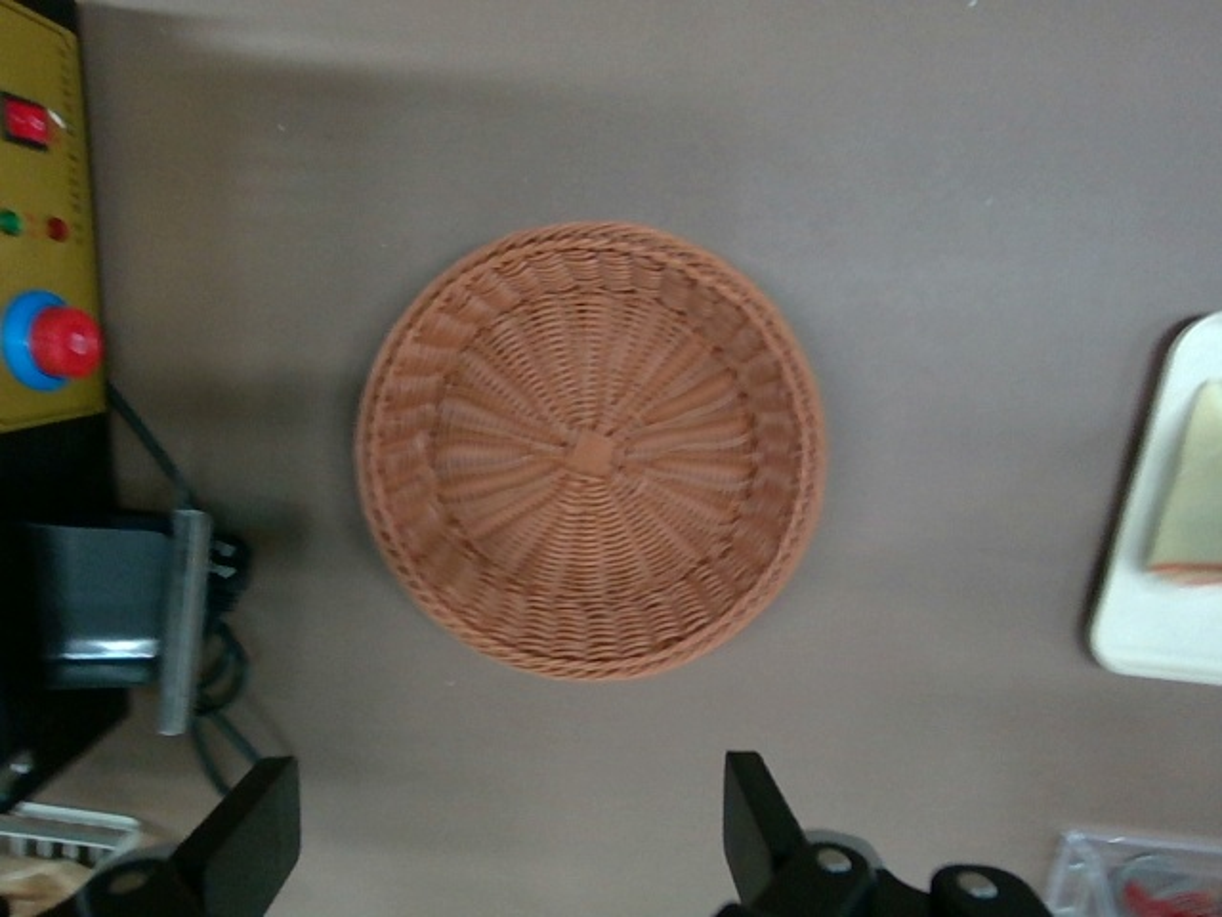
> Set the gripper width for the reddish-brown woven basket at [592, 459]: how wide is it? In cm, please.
~29.3 cm.
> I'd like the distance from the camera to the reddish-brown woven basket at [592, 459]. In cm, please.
~50.2 cm.
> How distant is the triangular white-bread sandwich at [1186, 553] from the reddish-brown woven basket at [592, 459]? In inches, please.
~17.0 in.
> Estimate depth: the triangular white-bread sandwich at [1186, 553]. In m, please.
~0.528 m.
